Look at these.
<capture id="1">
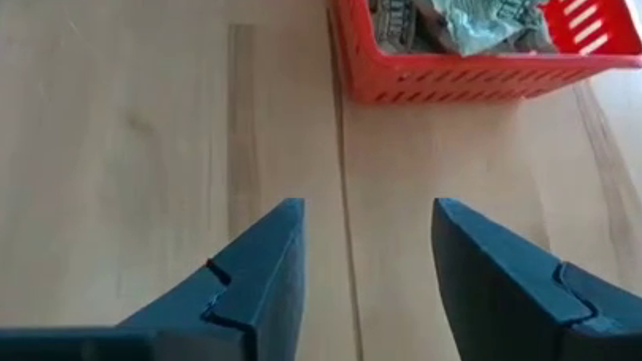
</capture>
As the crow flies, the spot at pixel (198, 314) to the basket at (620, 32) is 0.195 meters.
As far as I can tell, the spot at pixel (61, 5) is 0.198 meters from the camera.
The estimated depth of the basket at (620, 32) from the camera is 0.190 meters.
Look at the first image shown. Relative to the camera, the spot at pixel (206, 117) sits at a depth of 0.196 meters.
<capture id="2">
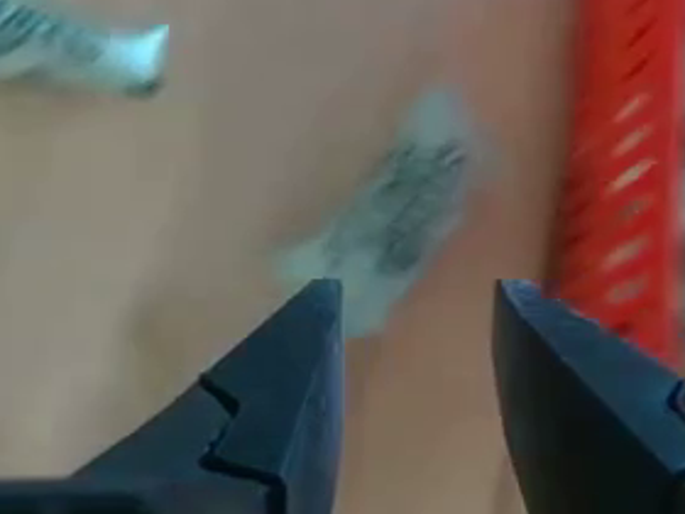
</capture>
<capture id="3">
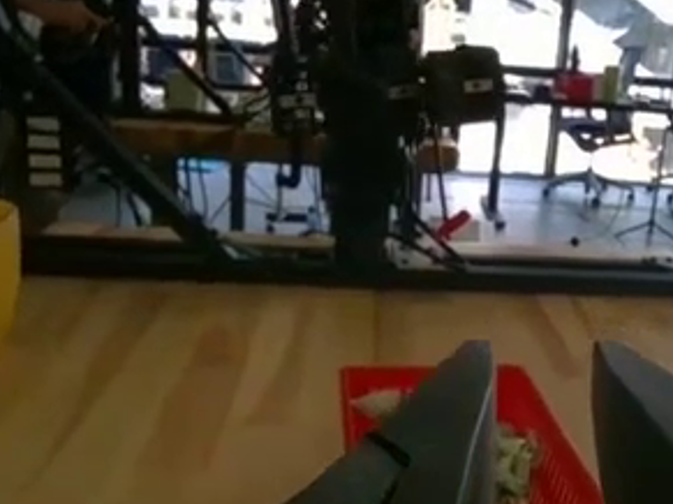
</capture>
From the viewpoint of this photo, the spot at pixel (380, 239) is 0.750 meters away.
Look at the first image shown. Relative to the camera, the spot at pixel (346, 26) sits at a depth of 0.194 meters.
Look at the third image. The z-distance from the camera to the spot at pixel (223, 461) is 0.457 meters.
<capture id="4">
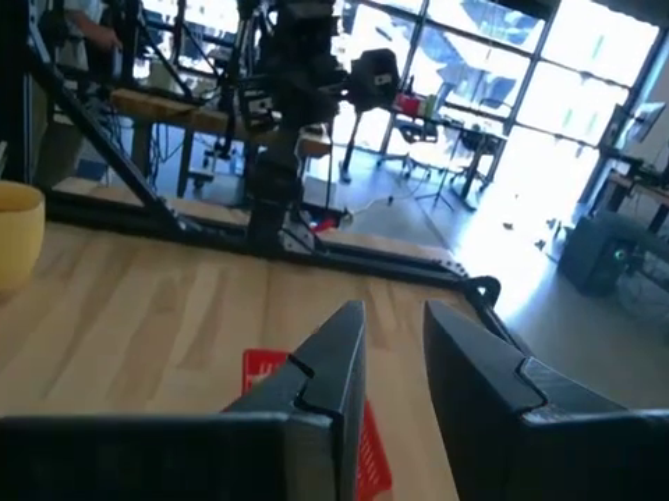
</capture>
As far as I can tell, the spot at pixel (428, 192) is 4.511 meters from the camera.
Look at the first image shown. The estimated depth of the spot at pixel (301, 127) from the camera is 0.203 meters.
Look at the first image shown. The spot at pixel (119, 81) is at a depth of 0.193 meters.
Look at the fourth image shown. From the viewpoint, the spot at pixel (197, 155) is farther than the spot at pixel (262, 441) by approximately 2.881 meters.
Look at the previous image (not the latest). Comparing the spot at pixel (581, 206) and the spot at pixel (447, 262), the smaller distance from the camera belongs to the spot at pixel (447, 262).
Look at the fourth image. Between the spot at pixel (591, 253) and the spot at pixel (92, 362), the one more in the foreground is the spot at pixel (92, 362).
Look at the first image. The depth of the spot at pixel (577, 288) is 0.070 meters.
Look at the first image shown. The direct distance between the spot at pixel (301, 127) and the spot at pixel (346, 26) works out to 0.043 meters.
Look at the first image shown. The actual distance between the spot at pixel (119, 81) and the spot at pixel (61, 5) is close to 0.041 meters.
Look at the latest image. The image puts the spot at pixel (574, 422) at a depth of 0.053 meters.
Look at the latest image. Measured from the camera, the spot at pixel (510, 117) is 4.508 meters away.
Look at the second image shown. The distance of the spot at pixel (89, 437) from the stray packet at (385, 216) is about 0.069 meters.
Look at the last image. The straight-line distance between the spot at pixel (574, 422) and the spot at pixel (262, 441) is 0.040 meters.
